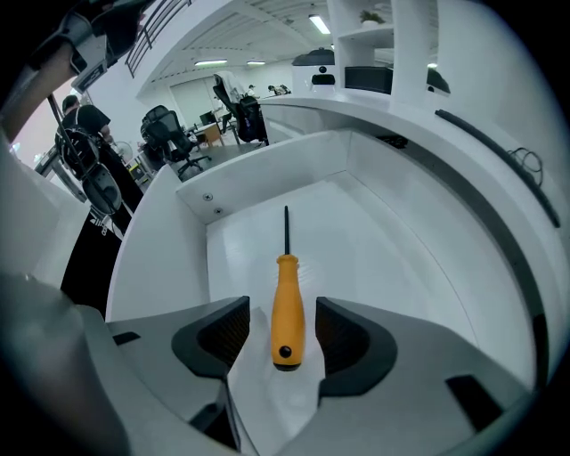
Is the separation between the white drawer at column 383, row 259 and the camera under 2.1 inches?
No.
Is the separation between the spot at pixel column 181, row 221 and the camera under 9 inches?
Yes.
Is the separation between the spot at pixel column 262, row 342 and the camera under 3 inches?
No.
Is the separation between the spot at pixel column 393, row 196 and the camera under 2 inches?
No.
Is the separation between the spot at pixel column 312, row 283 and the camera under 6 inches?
Yes.
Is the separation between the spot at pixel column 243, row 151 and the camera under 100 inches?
Yes.
